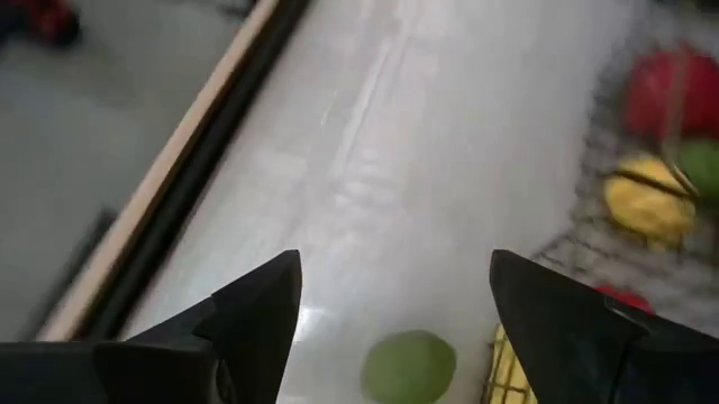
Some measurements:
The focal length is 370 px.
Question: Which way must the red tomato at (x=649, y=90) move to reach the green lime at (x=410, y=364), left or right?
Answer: Left.

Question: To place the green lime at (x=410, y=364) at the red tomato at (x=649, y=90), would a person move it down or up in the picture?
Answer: Up.

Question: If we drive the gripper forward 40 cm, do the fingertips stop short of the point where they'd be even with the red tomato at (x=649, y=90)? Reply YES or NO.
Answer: NO.

